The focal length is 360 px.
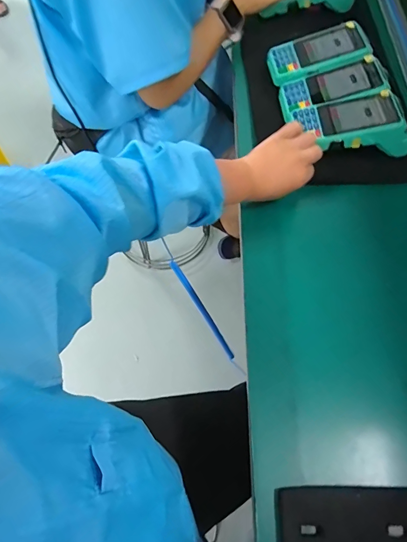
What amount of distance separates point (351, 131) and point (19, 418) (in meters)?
0.52

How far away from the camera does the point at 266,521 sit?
361 millimetres

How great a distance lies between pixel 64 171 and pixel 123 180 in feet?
0.18

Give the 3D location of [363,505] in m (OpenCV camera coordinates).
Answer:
(0.159, 0.234, 0.360)

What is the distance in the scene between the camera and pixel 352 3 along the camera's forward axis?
69.1 centimetres

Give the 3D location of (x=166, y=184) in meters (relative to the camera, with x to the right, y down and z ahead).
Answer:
(-0.039, -0.090, 0.376)

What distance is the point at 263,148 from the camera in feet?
1.55

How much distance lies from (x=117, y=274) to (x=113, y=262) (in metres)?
0.05

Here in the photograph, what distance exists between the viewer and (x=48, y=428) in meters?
0.19

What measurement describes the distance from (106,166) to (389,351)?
0.40 m

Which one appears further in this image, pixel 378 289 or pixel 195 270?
pixel 195 270

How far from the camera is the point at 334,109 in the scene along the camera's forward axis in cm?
53.4

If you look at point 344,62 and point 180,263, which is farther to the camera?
point 180,263

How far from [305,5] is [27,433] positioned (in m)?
0.82

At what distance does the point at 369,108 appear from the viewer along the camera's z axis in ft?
1.68

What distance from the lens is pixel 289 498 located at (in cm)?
36.7

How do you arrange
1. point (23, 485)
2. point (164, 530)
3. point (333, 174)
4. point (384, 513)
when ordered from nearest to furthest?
point (23, 485) < point (164, 530) < point (384, 513) < point (333, 174)

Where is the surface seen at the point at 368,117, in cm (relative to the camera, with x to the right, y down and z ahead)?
(22.8, -21.2, 50.6)

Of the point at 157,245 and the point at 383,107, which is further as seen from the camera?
the point at 157,245

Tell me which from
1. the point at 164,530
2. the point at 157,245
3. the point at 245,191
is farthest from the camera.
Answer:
the point at 157,245

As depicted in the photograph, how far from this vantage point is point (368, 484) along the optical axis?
14.70 inches

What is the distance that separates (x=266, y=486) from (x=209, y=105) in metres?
0.66

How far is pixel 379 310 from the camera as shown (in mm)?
477
